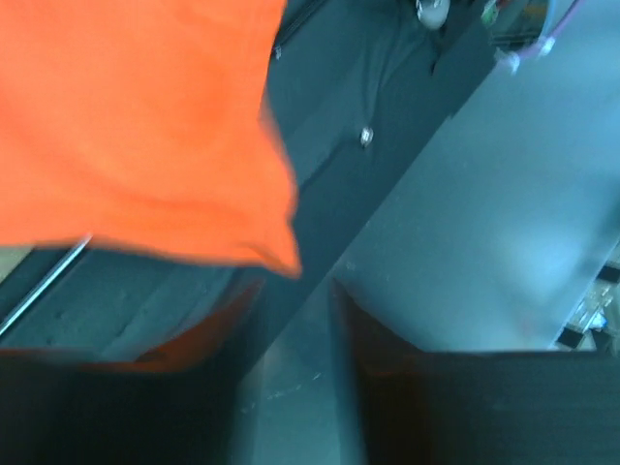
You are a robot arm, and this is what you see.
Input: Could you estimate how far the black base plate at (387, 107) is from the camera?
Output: 9.9in
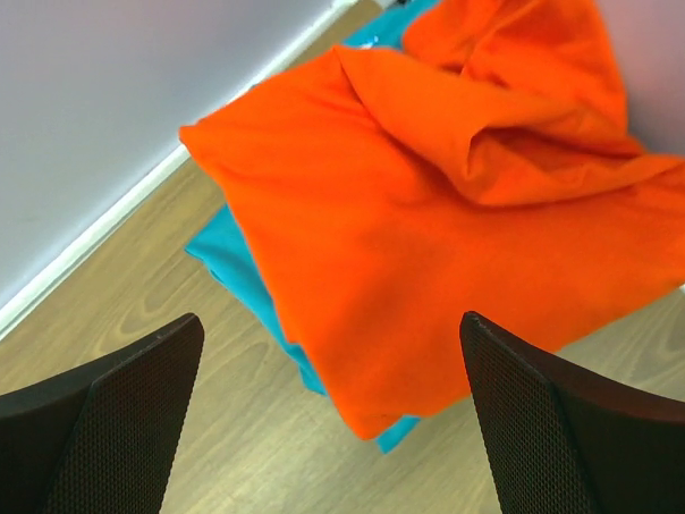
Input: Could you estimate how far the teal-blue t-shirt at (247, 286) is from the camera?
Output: 10.6in
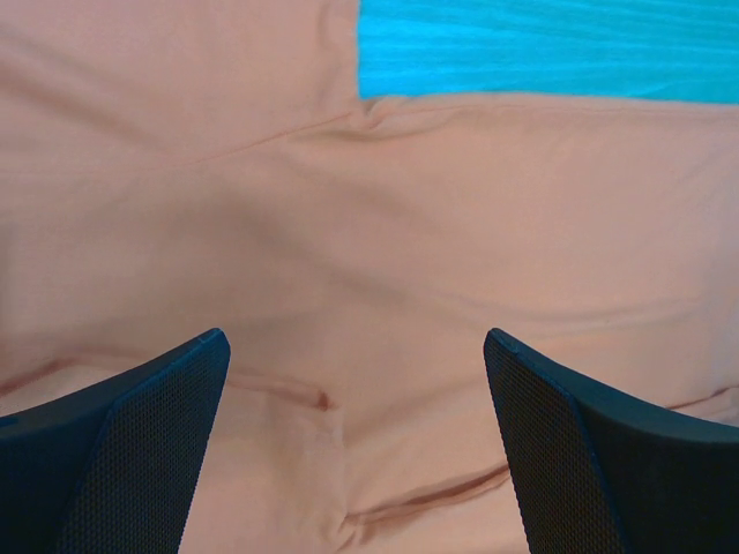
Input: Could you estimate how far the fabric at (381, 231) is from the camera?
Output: 9.3in
